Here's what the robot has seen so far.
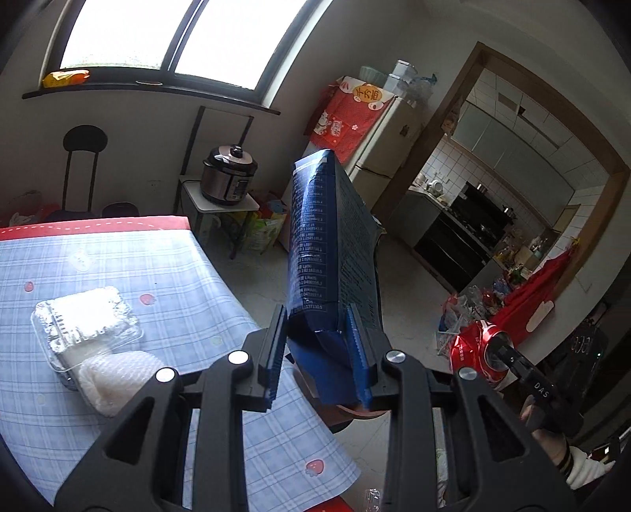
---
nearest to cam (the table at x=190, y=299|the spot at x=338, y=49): table at x=190, y=299
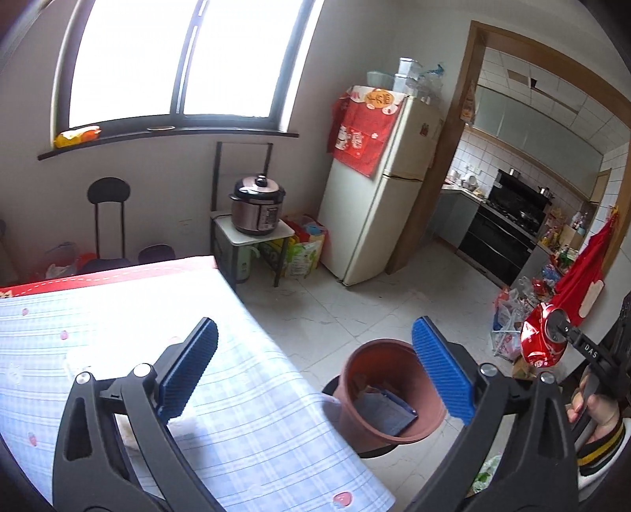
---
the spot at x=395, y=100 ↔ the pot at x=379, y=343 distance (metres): 1.27
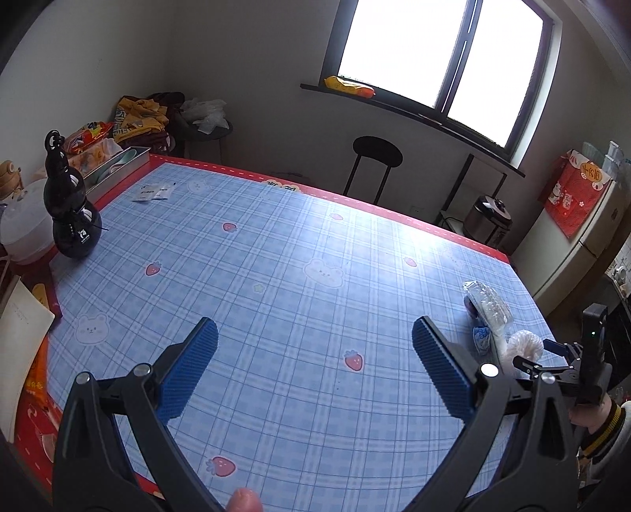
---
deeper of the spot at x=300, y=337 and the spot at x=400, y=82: spot at x=400, y=82
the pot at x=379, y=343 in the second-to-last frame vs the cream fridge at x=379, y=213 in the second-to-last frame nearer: pot
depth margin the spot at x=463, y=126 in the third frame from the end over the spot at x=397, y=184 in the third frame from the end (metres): 0.74
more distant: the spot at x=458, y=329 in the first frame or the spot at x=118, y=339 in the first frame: spot at x=458, y=329 in the first frame
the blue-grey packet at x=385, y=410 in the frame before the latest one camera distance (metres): 0.45
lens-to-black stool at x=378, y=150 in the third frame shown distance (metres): 1.04
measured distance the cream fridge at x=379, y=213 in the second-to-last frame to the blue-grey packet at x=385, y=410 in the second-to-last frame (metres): 1.19
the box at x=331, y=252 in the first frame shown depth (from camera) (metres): 0.12
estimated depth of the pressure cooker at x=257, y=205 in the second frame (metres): 1.14
